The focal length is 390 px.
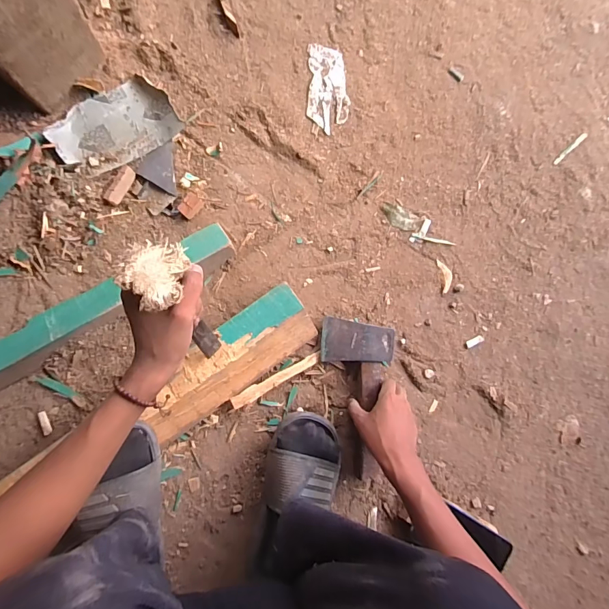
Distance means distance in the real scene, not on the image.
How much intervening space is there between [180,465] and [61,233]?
1.201 ft

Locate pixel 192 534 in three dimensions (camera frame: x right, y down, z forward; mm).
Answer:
(-167, 343, 584)

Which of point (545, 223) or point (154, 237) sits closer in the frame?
point (154, 237)

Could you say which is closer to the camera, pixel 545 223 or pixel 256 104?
pixel 256 104

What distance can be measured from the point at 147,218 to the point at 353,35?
0.427 metres

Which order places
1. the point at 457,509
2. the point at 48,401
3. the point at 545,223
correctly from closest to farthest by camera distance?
1. the point at 48,401
2. the point at 457,509
3. the point at 545,223

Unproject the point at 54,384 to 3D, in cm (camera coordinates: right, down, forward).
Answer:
(-34.5, 11.1, 54.3)

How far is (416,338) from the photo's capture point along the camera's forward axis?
64.7 cm

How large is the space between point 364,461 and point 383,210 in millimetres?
391

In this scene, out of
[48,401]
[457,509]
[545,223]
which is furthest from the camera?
[545,223]

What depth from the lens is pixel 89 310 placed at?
53.3 cm

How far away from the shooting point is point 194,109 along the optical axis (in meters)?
0.576

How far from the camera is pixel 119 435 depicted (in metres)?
0.363

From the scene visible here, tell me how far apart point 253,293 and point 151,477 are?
280 millimetres

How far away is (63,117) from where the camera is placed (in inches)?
21.20

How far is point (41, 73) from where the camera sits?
471 mm

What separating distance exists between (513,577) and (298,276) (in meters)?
0.639

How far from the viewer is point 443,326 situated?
2.147 ft

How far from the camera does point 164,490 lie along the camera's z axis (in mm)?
571

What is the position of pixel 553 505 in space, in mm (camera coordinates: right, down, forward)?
(437, 353, 689)

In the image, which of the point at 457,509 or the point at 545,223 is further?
the point at 545,223

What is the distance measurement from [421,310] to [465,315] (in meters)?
0.080

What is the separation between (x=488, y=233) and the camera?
667 millimetres
